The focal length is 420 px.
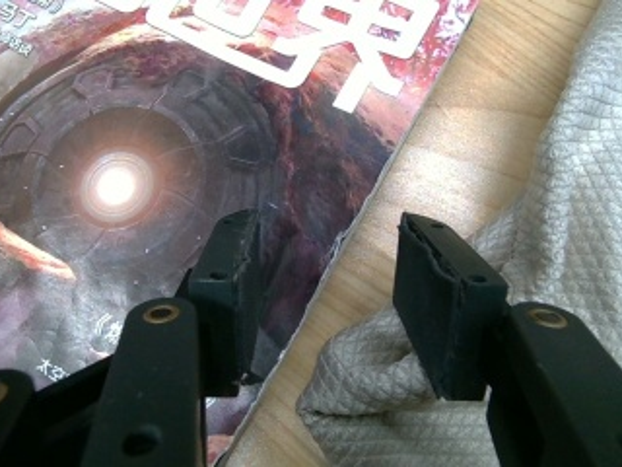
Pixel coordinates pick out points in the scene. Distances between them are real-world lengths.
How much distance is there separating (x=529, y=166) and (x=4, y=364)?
0.151 meters

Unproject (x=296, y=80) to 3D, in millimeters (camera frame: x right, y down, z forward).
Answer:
(-4, -45, 124)

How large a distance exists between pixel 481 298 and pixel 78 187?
4.35 inches

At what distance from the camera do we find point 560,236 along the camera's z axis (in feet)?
0.363

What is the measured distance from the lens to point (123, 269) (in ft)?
0.358

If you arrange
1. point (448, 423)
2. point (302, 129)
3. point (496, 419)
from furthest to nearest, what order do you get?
point (302, 129) > point (448, 423) > point (496, 419)

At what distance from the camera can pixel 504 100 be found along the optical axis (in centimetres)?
12.7

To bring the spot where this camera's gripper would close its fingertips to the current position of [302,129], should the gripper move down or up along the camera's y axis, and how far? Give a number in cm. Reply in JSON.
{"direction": "up", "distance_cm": 3.6}

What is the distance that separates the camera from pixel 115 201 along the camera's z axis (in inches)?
4.68

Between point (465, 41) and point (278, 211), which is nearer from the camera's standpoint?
point (278, 211)

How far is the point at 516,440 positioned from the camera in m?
0.065

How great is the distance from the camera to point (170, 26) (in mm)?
130

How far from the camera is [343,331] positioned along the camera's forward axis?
4.51 inches

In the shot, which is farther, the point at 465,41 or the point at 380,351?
the point at 465,41

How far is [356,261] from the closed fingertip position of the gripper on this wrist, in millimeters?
11

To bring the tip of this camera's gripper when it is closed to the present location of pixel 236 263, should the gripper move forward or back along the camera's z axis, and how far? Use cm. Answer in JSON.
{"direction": "back", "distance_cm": 3.8}

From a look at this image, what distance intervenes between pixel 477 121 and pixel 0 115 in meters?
0.145

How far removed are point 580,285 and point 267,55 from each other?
0.107m

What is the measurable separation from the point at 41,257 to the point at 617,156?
15.5cm

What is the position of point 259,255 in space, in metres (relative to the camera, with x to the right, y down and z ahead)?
(-0.012, 0.005, 0.094)

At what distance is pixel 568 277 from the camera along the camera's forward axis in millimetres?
110

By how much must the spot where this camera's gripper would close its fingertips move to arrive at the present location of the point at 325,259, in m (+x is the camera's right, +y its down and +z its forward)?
(-0.001, 0.001, 0.002)

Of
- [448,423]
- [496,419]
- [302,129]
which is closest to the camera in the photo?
[496,419]

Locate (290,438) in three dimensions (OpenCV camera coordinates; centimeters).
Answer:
(-0.5, 5.4, 11.0)

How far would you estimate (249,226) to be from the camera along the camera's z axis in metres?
0.088

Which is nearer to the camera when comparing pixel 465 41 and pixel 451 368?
pixel 451 368
